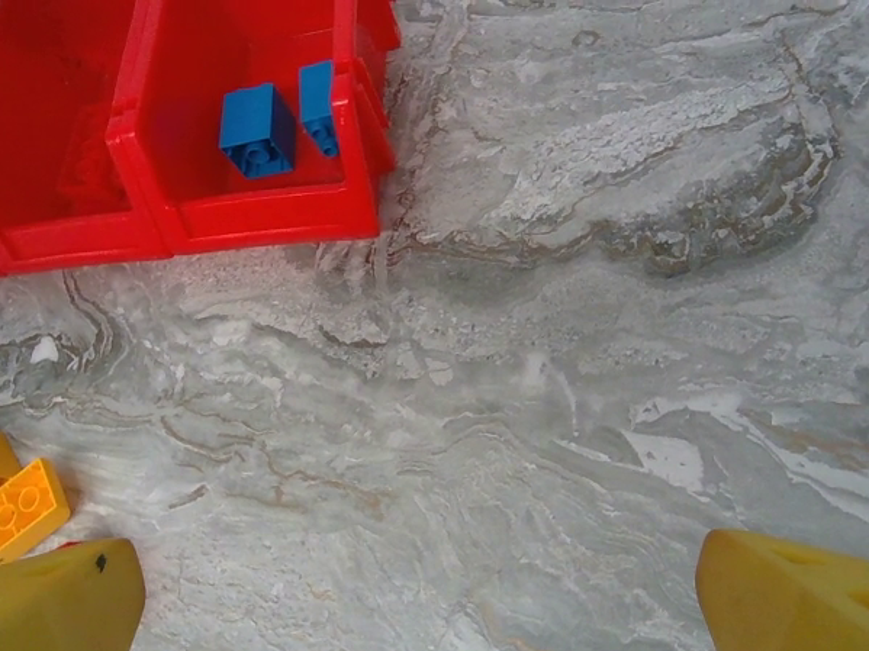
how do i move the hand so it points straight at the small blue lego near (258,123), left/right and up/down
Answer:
left by 8.7 centimeters / up by 5.1 centimeters
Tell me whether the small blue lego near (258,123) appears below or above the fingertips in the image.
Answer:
above
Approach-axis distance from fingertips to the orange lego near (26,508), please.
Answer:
16.6 centimeters
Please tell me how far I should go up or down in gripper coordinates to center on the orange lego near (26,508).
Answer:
down by 13.3 centimeters
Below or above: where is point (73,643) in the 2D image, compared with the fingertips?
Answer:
below
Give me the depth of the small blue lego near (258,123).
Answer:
31.5 centimeters
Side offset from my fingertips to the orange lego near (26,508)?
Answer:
left by 20.7 centimeters
